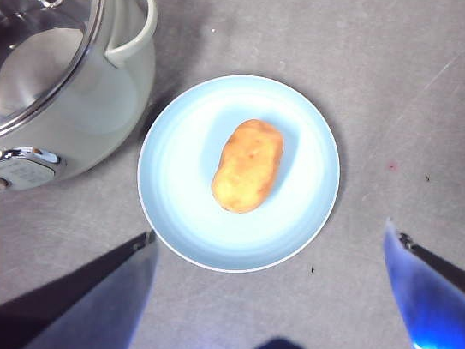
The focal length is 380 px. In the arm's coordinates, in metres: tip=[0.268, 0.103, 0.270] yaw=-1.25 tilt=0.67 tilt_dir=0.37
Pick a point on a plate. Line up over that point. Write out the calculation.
Plate: at (181, 209)
Going straight down, the gripper lands at: (280, 269)
Offset right in the picture ≈ -0.101 m
Offset up in the picture ≈ 0.058 m
Picture right, in the arm's axes = (cos(yaw), sin(yaw)) = (cos(-1.25), sin(-1.25)) = (0.315, -0.949)
Picture up, in the arm's axes = (-sin(yaw), cos(yaw)) = (0.949, 0.315)
Move = offset right × picture right + offset up × picture up = -0.101 × (0.315, -0.949) + 0.058 × (0.949, 0.315) = (0.023, 0.114) m
Target = tip + move = (0.268, 0.103) + (0.023, 0.114) = (0.291, 0.217) m
Distance to move = √(0.023² + 0.114²) = 0.116 m
Lined up to begin with (within 0.02 m)? 0.116 ≥ 0.02, so no
